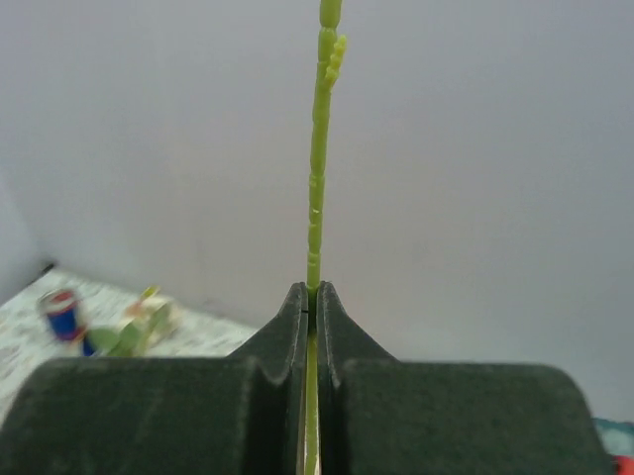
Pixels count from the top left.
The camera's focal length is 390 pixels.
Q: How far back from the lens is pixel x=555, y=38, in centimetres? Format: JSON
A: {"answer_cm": 39.3}
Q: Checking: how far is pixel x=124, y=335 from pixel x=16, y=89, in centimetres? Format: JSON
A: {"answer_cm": 43.7}
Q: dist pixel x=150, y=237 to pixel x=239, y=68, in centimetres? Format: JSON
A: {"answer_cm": 36.6}
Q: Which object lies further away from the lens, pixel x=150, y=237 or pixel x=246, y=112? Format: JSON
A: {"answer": "pixel x=150, y=237"}
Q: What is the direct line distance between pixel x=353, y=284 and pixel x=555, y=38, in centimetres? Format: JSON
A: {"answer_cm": 41.3}
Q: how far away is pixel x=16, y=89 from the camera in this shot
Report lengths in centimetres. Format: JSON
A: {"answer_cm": 62.4}
